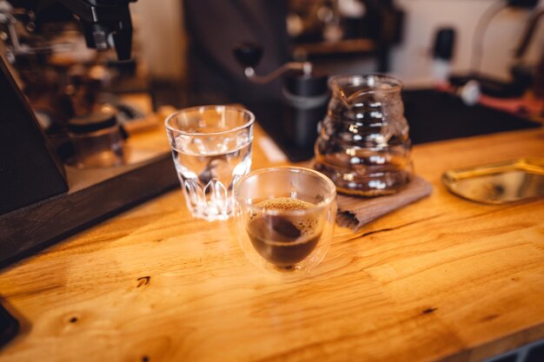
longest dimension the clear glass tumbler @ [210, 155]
4.3 inches.
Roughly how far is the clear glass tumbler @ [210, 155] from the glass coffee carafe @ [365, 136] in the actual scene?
5.9 inches.
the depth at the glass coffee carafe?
19.0 inches.
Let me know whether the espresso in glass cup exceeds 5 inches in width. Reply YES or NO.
NO.
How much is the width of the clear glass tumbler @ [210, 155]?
2.9 inches.
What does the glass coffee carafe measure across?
4.6 inches.
